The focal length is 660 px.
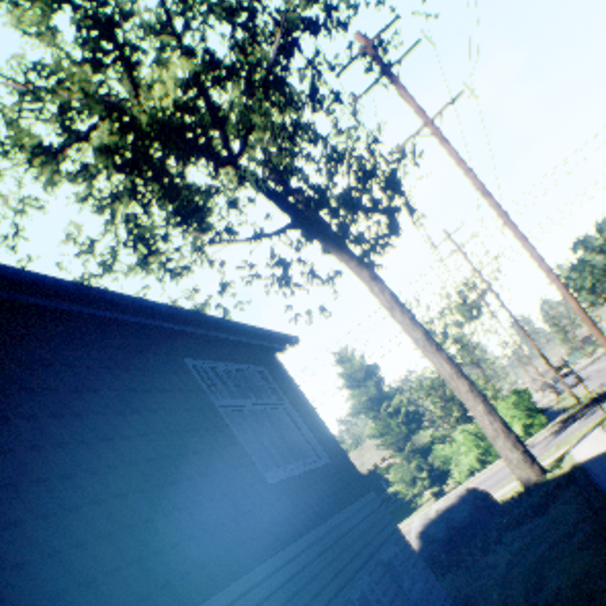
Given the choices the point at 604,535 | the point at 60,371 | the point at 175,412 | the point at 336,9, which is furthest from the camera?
the point at 336,9

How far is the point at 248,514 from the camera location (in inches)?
282

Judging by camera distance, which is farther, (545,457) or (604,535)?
(545,457)

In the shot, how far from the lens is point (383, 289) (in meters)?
20.7

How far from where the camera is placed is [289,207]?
2103 cm

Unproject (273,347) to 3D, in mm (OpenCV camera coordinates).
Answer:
(-575, 901, 12393)

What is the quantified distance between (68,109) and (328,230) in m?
8.51

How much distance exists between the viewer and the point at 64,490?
196 inches

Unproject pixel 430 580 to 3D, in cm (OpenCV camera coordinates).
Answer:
(228, 495, 1096)

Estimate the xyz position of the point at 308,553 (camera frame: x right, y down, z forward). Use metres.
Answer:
(0.05, 3.13, 7.71)

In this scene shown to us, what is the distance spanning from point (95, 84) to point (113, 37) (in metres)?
1.88

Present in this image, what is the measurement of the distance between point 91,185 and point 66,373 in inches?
639

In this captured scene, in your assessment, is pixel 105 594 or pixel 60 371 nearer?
pixel 105 594

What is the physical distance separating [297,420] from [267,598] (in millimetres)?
5075

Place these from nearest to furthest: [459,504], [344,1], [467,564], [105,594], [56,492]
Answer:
[105,594]
[56,492]
[467,564]
[459,504]
[344,1]

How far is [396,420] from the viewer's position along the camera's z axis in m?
37.9

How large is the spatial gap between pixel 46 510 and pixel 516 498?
52.0 ft

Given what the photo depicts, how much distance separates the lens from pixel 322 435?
11.7 metres

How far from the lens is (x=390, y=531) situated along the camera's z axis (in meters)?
11.0

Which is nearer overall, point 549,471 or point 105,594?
point 105,594

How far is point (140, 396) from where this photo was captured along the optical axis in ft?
23.4

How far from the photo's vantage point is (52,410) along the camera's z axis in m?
5.63

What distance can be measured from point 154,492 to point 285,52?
16.5 metres
